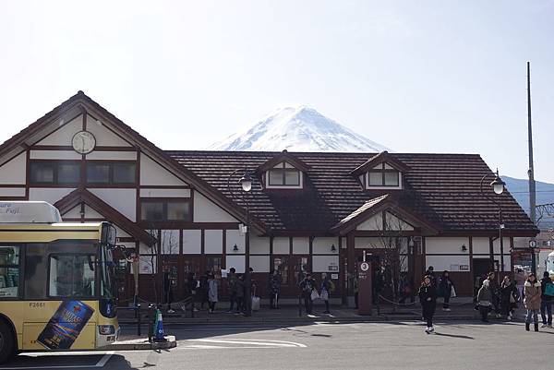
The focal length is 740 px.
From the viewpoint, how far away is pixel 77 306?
15398mm

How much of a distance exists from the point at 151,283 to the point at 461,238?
46.0 ft

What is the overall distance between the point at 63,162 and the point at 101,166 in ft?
5.03

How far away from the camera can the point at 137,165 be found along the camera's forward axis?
30875mm

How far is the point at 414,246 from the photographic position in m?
31.8

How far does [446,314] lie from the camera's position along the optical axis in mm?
27469

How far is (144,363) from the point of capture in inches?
594

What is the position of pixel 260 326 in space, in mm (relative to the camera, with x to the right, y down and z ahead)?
(-518, 4530, 23641)

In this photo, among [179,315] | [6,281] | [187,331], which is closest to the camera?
[6,281]

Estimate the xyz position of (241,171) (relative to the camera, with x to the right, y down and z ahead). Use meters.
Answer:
(-1.71, -0.67, 35.47)

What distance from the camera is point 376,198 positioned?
108 feet

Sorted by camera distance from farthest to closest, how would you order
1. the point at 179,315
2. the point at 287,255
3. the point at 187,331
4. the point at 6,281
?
1. the point at 287,255
2. the point at 179,315
3. the point at 187,331
4. the point at 6,281

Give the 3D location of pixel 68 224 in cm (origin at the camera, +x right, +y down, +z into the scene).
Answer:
(-447, 85, 1582)

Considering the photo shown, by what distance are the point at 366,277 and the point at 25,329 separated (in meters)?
14.4

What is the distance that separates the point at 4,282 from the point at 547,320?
1759cm

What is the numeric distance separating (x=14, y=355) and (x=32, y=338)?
56 cm

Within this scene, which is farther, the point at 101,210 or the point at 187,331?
the point at 101,210

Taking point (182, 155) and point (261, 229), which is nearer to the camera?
point (261, 229)

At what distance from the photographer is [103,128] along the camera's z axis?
3067 centimetres

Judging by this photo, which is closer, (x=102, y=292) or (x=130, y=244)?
(x=102, y=292)

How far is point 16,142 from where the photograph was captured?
29.4m

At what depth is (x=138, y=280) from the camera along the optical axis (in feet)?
98.7

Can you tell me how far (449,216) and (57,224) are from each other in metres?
22.3
